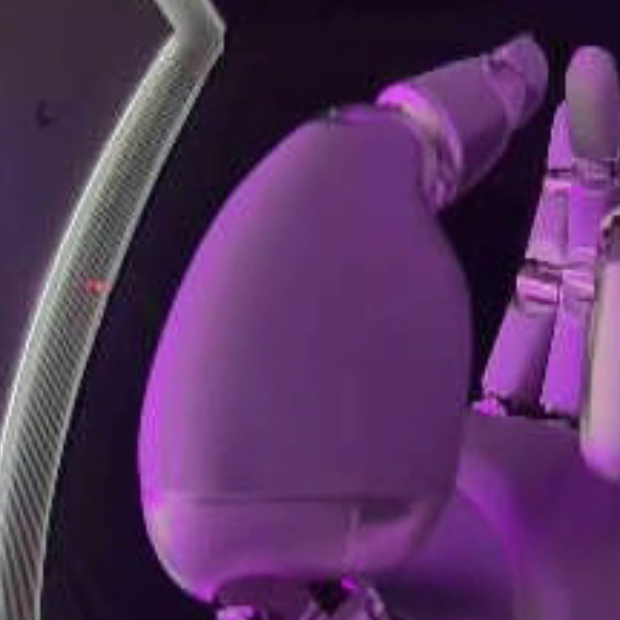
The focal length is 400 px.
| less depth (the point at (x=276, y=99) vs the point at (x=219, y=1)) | the point at (x=276, y=99) |
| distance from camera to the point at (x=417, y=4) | 1.0 m |
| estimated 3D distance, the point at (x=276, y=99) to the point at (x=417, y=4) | 0.6 m |
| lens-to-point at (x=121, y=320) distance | 1.5 m |
